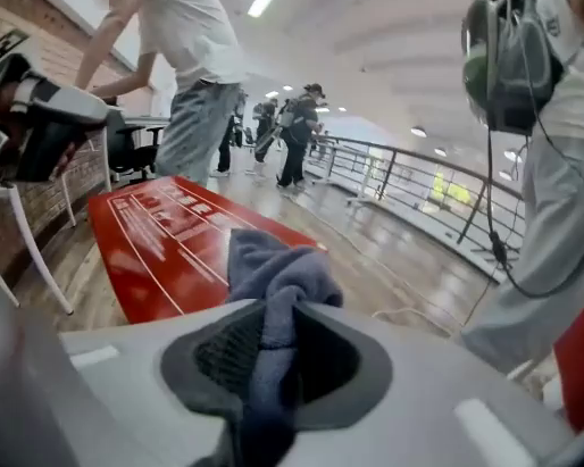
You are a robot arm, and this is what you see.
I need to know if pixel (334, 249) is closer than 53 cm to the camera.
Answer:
No.
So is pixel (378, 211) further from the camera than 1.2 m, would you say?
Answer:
Yes.
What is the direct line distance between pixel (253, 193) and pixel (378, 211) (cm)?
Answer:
182.9 cm.
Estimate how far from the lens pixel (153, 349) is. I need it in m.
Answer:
0.046 m.
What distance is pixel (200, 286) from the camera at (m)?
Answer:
0.130 m.
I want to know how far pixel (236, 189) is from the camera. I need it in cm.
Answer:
199.0 cm.
